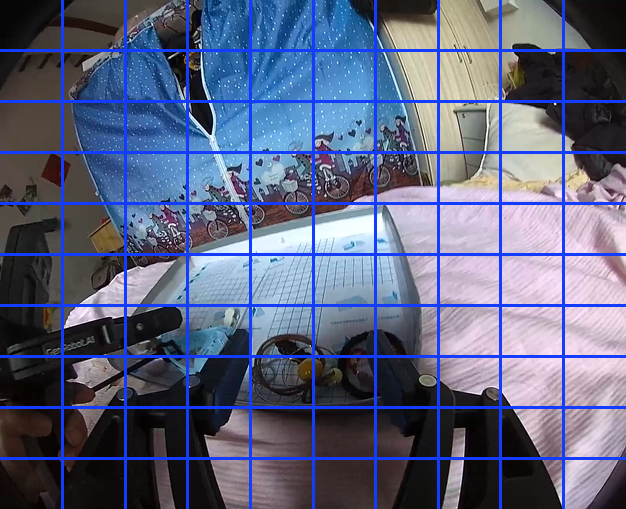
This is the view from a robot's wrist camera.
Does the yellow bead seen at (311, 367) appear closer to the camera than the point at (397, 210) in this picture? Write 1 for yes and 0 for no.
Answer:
1
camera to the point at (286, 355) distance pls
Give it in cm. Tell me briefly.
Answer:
The camera is 18.8 cm from the point at (286, 355).
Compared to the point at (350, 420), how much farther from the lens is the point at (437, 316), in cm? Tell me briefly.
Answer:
It's 3.9 cm farther away.
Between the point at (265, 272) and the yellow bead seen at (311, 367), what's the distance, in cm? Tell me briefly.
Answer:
Somewhere around 18.1 cm.
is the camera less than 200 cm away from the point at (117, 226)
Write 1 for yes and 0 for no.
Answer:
1
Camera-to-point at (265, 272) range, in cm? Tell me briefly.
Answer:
Close to 31.1 cm.
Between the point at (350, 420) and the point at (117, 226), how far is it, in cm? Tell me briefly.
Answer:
About 142.1 cm.
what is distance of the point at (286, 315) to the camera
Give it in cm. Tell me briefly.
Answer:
Approximately 23.1 cm.
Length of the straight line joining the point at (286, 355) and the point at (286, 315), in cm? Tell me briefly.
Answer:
Straight line: 5.0 cm.
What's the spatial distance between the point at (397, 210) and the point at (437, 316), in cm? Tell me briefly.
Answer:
I'd say 21.6 cm.
